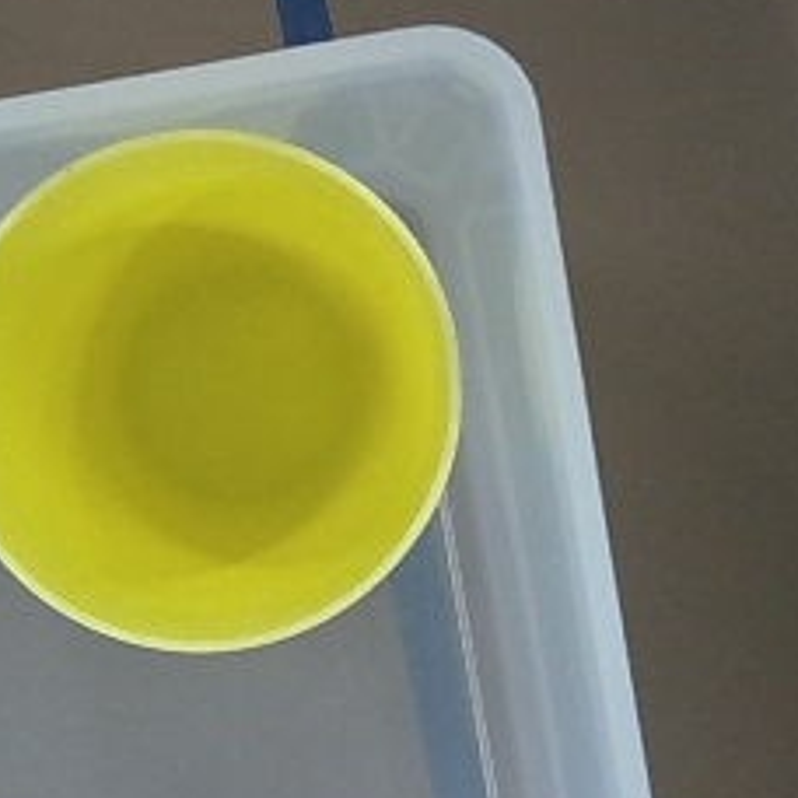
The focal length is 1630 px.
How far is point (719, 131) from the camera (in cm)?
32.3
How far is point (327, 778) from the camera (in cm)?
31.7
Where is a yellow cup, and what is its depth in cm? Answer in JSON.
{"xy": [197, 372], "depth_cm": 30.1}
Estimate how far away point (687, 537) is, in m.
0.32
